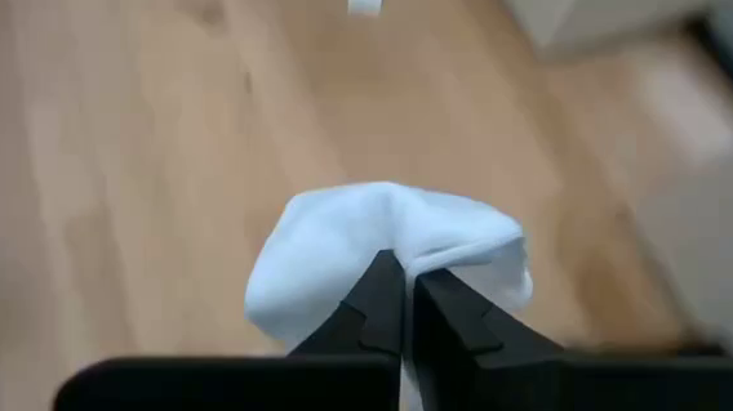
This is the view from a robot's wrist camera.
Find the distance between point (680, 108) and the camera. 423 millimetres
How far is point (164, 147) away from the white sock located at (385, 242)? 317 millimetres
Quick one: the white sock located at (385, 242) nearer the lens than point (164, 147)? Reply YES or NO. YES
